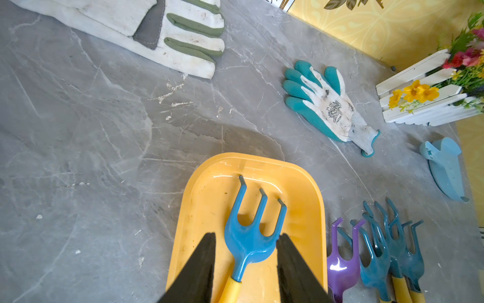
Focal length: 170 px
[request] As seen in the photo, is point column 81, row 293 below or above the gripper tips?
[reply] Below.
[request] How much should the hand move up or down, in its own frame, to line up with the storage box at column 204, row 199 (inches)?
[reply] 2.8 in down.
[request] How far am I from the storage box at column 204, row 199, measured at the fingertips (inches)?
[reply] 5.5 in.
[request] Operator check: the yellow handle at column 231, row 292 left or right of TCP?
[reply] Left.
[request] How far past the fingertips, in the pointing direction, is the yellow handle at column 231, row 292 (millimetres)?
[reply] 39 mm.
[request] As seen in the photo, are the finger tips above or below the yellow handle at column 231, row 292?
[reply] Above.
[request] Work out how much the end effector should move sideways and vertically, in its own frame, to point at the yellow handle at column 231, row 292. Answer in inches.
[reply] 0.5 in left, then 5.4 in down.
